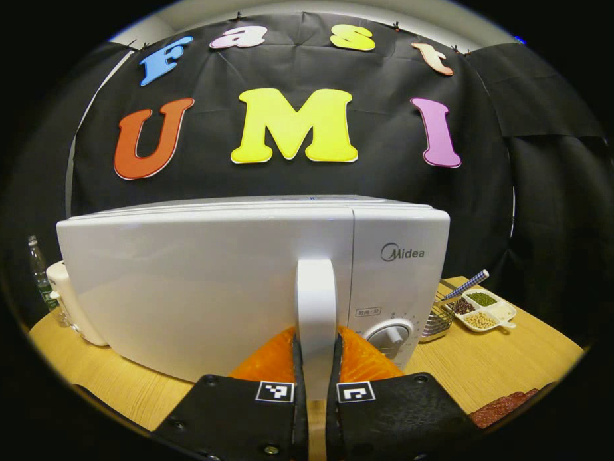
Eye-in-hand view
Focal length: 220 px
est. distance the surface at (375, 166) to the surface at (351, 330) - 20 in
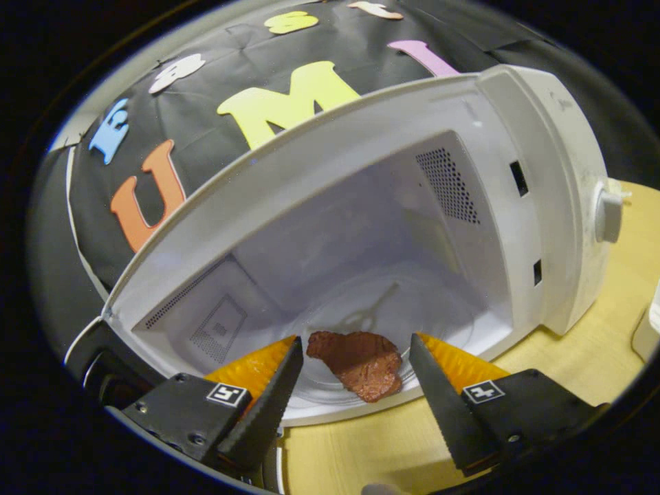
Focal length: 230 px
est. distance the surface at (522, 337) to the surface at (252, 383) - 8 in
